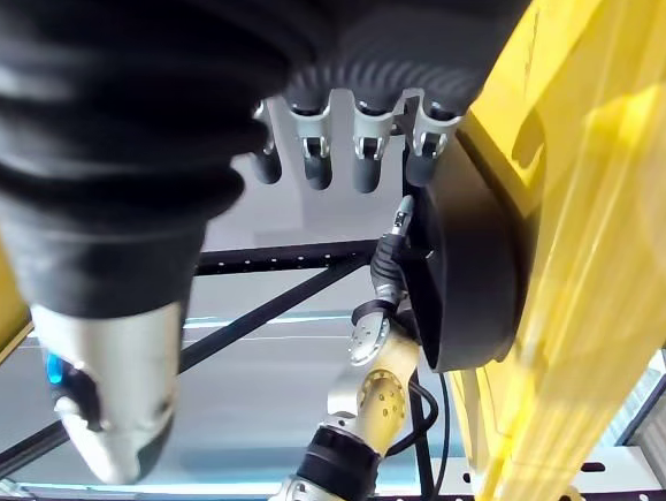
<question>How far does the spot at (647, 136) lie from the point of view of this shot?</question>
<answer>Maybe 12.2 cm.</answer>
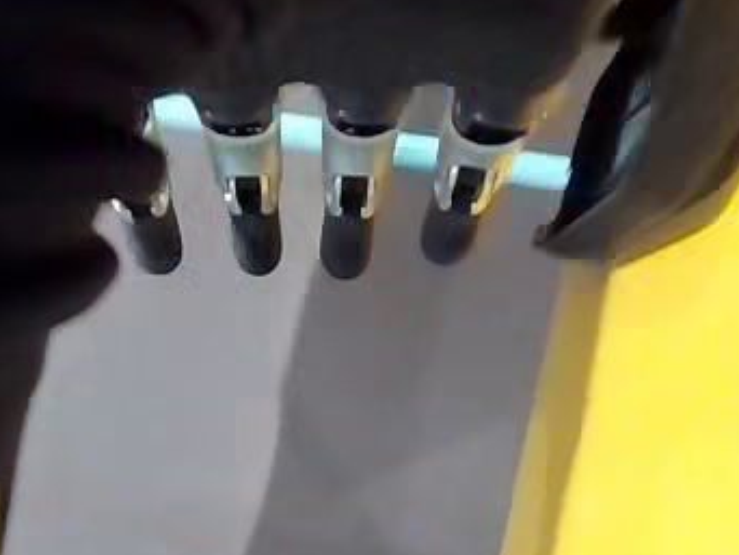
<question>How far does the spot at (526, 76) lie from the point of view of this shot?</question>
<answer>Maybe 12.6 cm.</answer>
